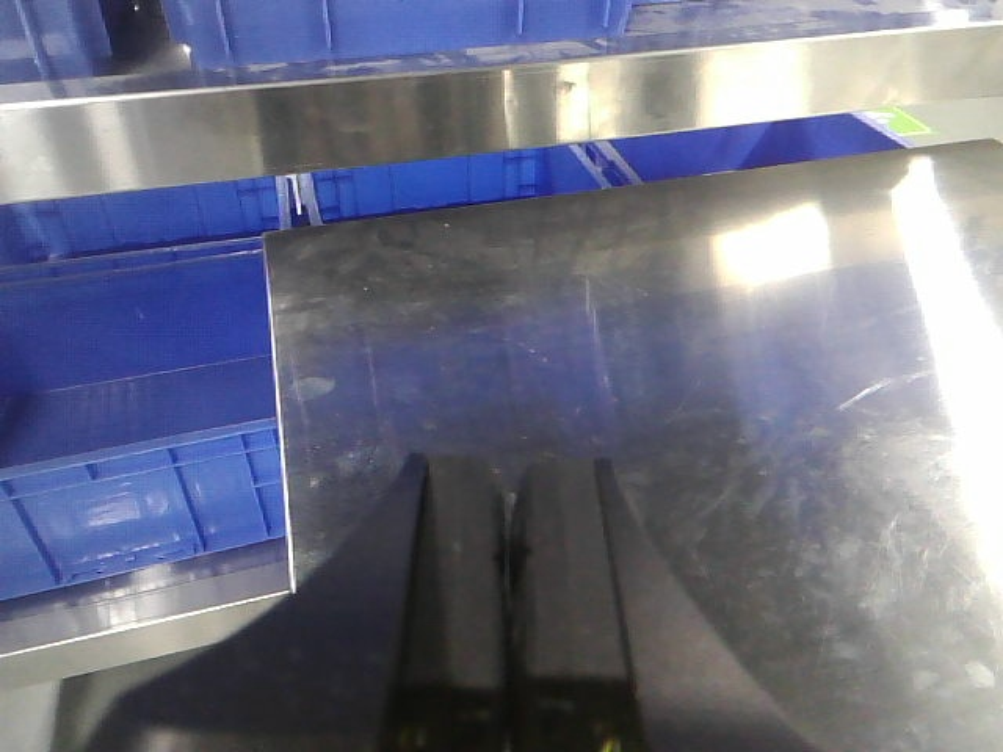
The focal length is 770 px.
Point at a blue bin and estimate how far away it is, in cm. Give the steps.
Pixel: (228, 32)
Opposite edges: (173, 34), (615, 34)
Apparent size = 615 − 173 = 442 px
Physical size ≈ 27.4 cm
Distance from the camera = focal length × physical size ÷ apparent size = 770 × 27.4 ÷ 442 = 47.7 cm
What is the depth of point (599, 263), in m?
0.514
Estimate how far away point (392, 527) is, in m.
0.096
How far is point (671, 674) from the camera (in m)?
0.072
